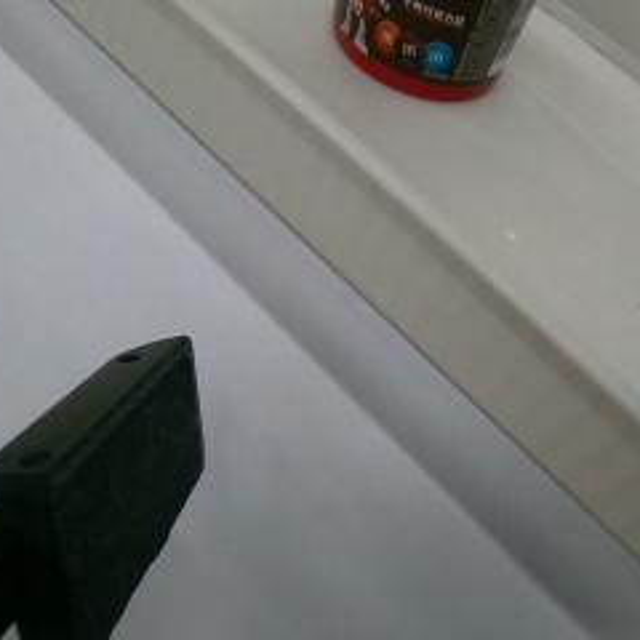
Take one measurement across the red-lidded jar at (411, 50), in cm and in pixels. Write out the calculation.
Actual size: about 5.7 cm
Opposite edges: (345, 50), (510, 50)
Size in pixels = 510 - 345 = 165 px
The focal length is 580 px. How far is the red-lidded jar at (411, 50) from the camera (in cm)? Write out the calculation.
Depth = focal length * actual size / size in pixels = 580 * 5.7 / 165 = 20.0 cm
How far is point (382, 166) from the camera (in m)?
0.124
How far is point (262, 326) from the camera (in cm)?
14.0
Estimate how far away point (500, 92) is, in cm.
22.1
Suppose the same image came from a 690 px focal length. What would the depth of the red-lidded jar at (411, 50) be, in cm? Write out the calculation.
Depth = focal length * actual size / size in pixels = 690 * 5.7 / 165 = 23.8 cm
